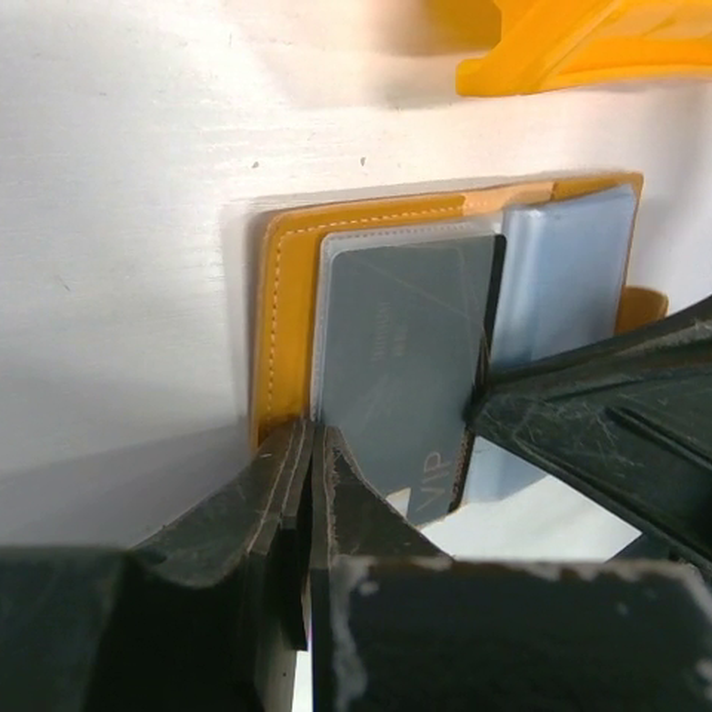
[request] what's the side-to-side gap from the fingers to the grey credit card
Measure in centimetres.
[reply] Right by 2.2 centimeters.
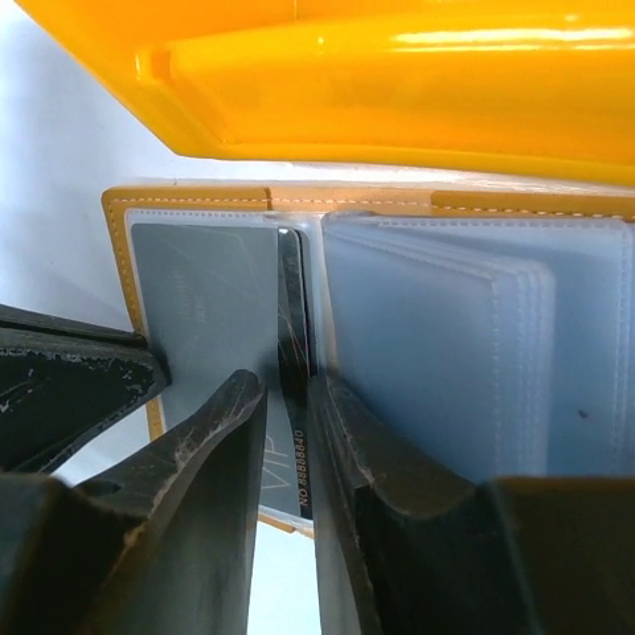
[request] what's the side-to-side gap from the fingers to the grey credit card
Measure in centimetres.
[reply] Left by 1.8 centimeters.
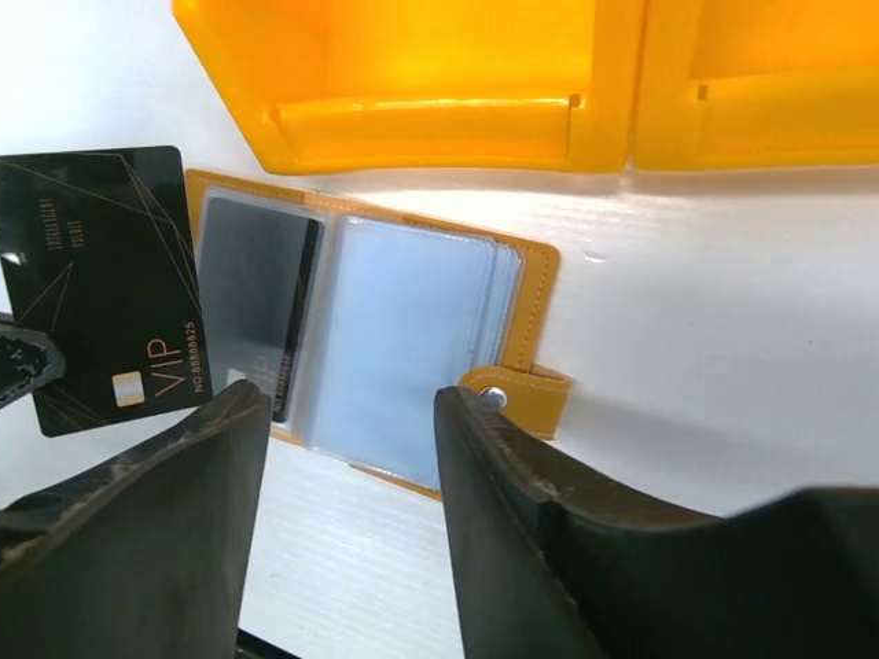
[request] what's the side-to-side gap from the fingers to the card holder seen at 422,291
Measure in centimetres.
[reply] Right by 2.6 centimeters.
